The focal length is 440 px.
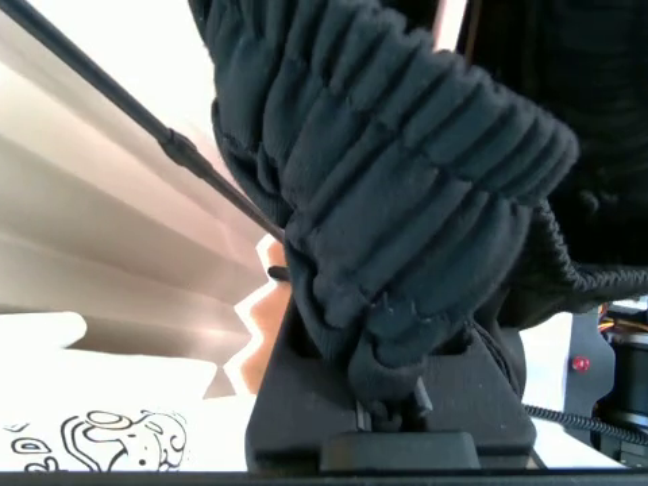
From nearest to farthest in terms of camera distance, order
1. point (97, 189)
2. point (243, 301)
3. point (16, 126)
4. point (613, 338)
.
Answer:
point (16, 126), point (97, 189), point (613, 338), point (243, 301)

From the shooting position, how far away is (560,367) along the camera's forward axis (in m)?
0.821

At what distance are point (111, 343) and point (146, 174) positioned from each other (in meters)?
0.341

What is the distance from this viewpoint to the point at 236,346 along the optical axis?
3.970ft

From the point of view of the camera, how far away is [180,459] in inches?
23.00

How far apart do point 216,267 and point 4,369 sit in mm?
610

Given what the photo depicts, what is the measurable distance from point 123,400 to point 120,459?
0.509ft

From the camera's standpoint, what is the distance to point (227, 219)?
1.188 metres

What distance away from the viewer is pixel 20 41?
59.2cm

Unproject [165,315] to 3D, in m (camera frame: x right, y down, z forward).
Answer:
(-0.320, 0.147, 0.894)

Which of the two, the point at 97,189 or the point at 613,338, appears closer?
the point at 97,189

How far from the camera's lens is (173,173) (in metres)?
0.952

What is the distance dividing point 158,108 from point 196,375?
538mm

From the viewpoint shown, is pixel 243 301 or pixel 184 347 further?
pixel 243 301

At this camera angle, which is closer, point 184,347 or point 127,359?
point 127,359

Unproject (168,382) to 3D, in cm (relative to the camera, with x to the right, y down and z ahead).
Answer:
(-28.4, 25.6, 80.4)

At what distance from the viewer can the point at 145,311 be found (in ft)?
2.745

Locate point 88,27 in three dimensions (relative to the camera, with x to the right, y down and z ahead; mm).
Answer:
(-346, -317, 645)

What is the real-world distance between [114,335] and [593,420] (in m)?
0.858

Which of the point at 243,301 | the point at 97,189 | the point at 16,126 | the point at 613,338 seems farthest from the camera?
the point at 243,301

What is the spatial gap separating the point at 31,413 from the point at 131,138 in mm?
516

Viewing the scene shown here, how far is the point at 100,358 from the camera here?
26.29 inches

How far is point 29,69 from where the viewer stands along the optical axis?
62.1cm
